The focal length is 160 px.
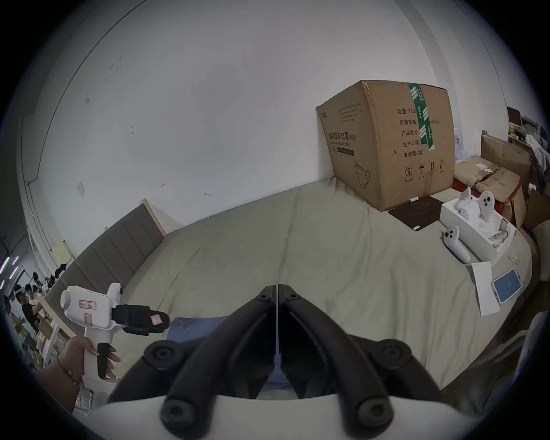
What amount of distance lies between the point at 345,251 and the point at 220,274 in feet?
1.434

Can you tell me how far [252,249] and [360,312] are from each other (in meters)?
0.453

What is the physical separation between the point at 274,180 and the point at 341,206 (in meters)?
0.564

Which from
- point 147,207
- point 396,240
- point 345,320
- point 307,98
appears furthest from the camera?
point 147,207

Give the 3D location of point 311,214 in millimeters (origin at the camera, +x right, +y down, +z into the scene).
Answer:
(166, -26, 721)

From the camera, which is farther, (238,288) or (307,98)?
(307,98)

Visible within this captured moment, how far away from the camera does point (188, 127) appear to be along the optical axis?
90.6 centimetres

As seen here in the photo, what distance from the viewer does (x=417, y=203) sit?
1.646 feet

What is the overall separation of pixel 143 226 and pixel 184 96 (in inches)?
40.65

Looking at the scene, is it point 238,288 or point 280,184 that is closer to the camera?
point 238,288

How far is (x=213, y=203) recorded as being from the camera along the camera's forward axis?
3.872 feet

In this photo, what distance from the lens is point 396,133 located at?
1.367 ft

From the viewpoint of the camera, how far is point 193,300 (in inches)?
18.60

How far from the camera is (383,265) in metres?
0.362

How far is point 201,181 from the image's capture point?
3.599ft

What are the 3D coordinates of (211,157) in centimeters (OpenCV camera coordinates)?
(-44.3, -43.6, 102.4)

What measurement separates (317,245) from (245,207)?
26.88 inches

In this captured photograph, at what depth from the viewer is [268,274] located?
48.6 cm

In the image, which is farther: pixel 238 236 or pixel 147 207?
pixel 147 207

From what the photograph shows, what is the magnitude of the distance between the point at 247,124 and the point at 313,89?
19.74 inches

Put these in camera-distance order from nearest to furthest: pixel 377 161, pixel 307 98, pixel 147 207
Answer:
pixel 377 161
pixel 307 98
pixel 147 207

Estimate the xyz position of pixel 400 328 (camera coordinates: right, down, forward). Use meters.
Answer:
(0.251, 0.218, 0.211)

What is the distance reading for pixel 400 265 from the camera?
1.104 ft
